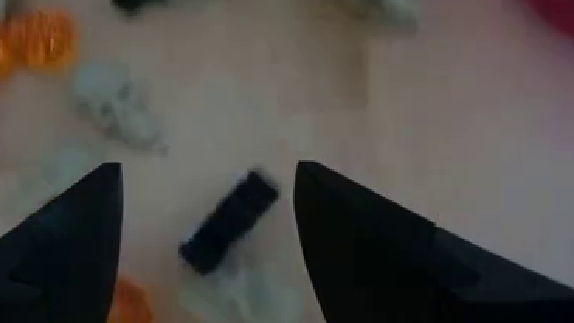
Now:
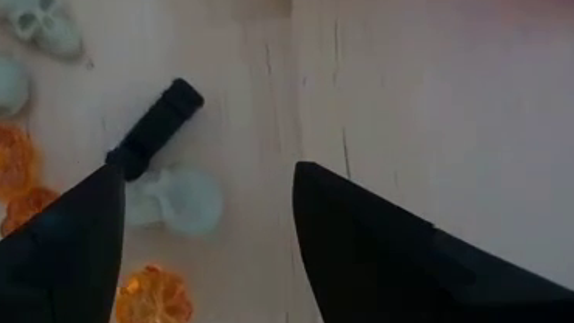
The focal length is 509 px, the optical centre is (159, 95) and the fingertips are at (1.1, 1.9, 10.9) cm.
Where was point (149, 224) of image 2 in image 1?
out of view
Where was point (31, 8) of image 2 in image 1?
[110, 99]
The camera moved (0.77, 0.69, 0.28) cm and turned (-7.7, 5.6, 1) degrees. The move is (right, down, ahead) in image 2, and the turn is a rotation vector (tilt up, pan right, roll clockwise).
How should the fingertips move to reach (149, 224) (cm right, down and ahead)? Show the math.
Match in image 1: out of view, so can't triangulate
Depth by eye ~ 15.1 cm
Right of the camera = (x - centre x) * depth / focal length = (149 - 159) * 15.1 / 509 = -0.3 cm
Down from the camera = (y - centre y) * depth / focal length = (224 - 95) * 15.1 / 509 = 3.8 cm
From the fingertips = (right, down, depth) - fingertips = (-0.3, 3.8, 15.1) - (1.1, 1.9, 10.9) = (-1.4, 1.9, 4.2) cm
Between the fingers? no
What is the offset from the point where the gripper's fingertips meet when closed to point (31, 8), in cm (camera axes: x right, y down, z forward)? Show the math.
Match in image 1: (110, 99)
Lens distortion: small
With the camera's turn undone = (110, 99) rotated by (7.7, -5.6, -1) degrees = (58, 31)
Disparity in x = 58 - 31 = 27 px
Pixels from centre = 58 - 159 = -101 px
Depth = (focal length * move right - pixels from centre * move ahead) / disparity = (509 * 0.77 - (-101) * 0.28) / 27 = (391.93 - (-28.28)) / 27 = 420.21 / 27 = 15.6 cm
Right of the camera = (x - centre x) * depth / focal length = (31 - 159) * 15.6 / 509 = -3.9 cm
Down from the camera = (y - centre y) * depth / focal length = (8 - 95) * 15.6 / 509 = -2.7 cm
From the fingertips = (right, down, depth) - fingertips = (-3.9, -2.7, 15.6) - (1.1, 1.9, 10.9) = (-5.0, -4.6, 4.7) cm
Between the fingers? no
